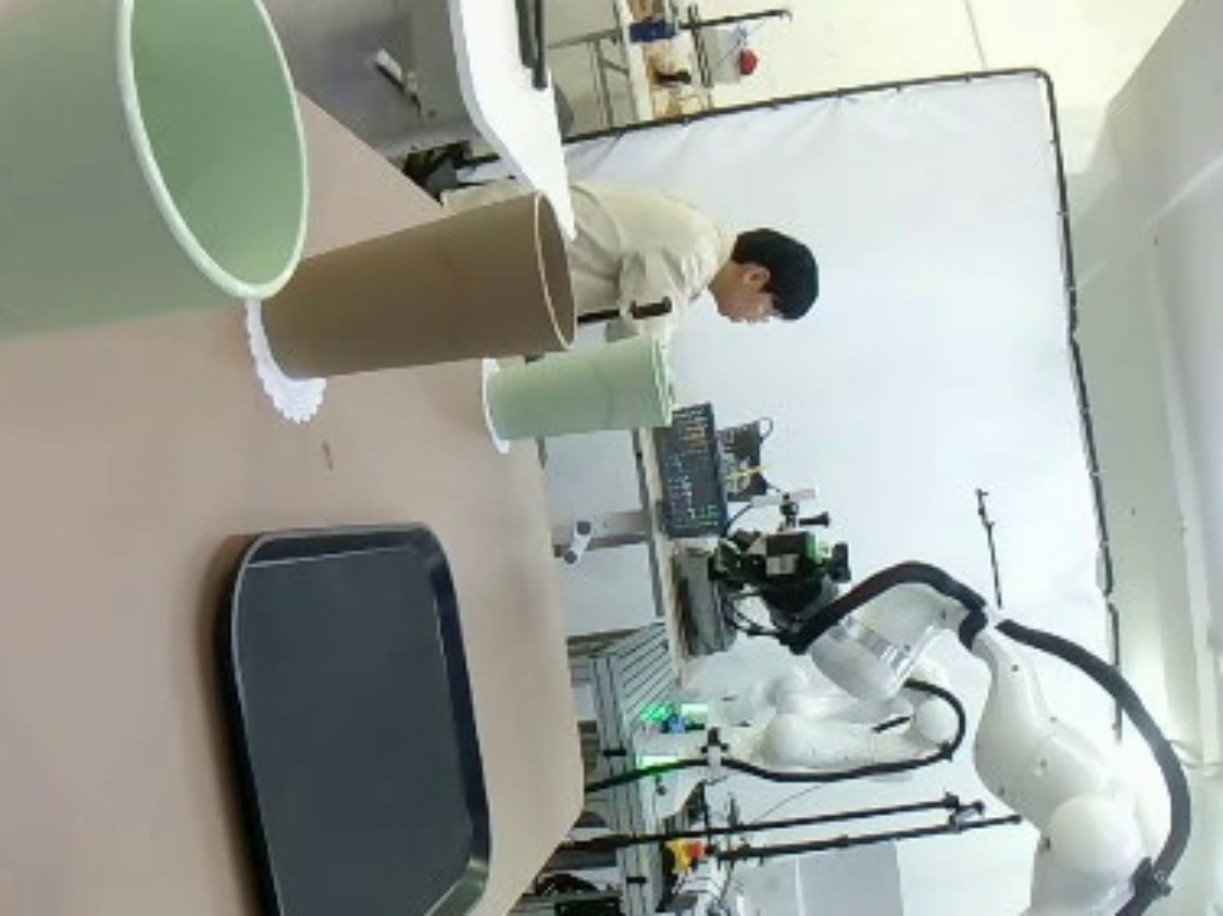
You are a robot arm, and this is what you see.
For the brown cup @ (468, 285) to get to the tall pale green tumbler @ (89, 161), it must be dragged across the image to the left.
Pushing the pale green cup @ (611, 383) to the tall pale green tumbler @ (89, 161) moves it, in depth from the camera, closer
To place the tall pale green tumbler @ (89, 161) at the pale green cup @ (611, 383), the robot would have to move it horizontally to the right in the image.
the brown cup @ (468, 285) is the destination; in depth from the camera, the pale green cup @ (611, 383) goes closer
